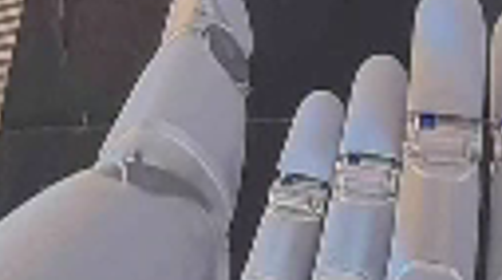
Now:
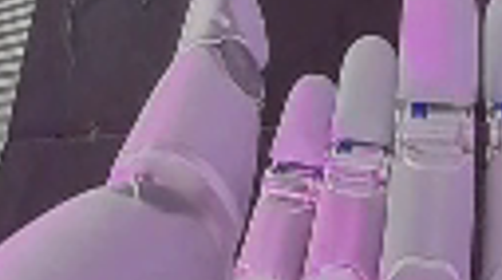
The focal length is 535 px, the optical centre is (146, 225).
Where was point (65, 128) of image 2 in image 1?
[56, 117]
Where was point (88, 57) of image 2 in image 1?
[79, 46]
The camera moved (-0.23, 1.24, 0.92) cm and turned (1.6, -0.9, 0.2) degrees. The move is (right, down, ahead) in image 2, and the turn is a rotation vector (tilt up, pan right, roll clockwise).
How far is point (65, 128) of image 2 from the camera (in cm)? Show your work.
In image 1: (56, 117)
Lens distortion: too large to triangulate
Depth by eye: about 106.0 cm
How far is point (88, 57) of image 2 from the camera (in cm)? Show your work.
In image 1: (79, 46)
Lens distortion: too large to triangulate
Depth by eye: about 107.5 cm
